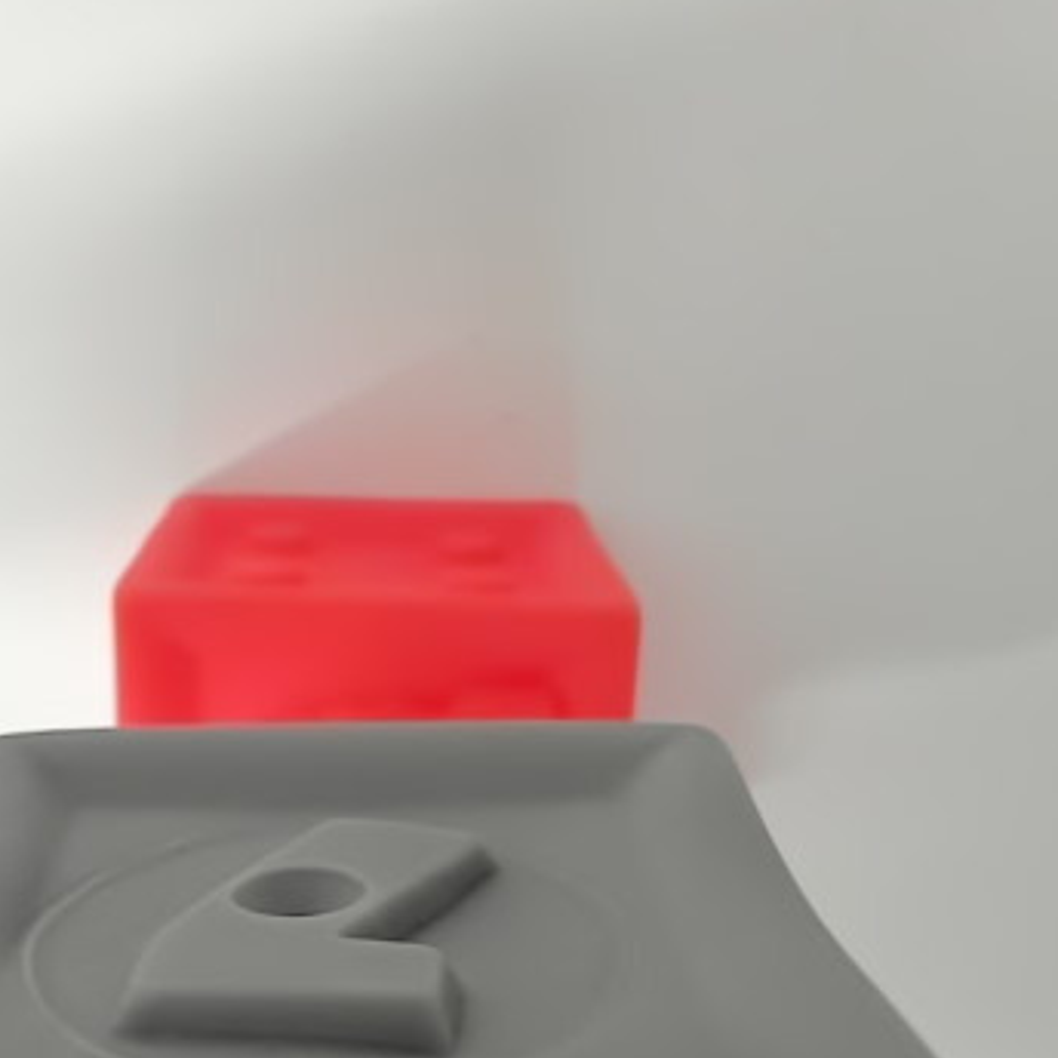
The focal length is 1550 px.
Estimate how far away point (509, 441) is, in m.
0.205
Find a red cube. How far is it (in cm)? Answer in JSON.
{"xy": [259, 604], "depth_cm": 16.0}
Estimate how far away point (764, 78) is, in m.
0.191
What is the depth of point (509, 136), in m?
0.194
